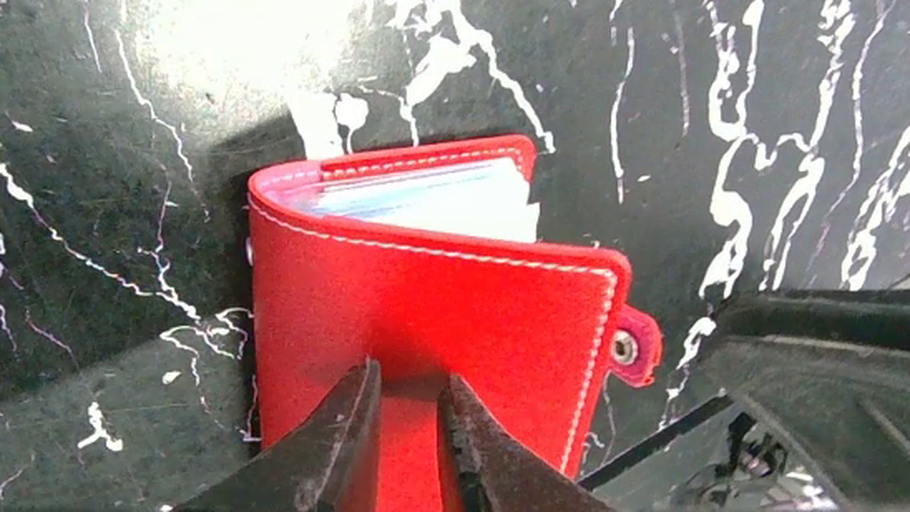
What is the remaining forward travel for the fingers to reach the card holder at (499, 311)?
0.5 centimeters
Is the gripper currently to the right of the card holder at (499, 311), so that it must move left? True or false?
false
